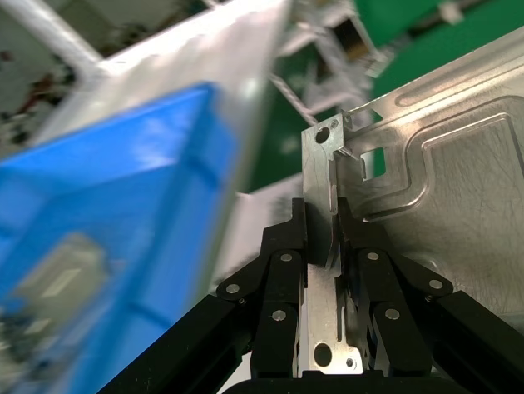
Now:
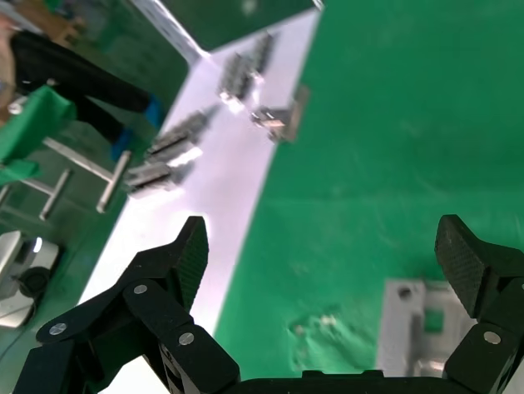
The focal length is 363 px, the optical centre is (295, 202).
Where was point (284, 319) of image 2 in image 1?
out of view
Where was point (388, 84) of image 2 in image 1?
hidden
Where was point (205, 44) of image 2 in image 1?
[243, 187]
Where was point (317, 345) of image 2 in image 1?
out of view
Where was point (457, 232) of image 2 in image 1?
on the gripper
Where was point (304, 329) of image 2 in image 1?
out of view
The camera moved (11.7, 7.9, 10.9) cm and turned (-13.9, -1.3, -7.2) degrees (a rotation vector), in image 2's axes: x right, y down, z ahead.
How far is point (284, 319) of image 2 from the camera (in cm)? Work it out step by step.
In image 1: out of view, so can't triangulate
Depth by eye ~ 27.9 cm
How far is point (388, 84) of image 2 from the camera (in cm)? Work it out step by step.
In image 1: hidden, so can't triangulate
Depth by eye ~ 34.0 cm
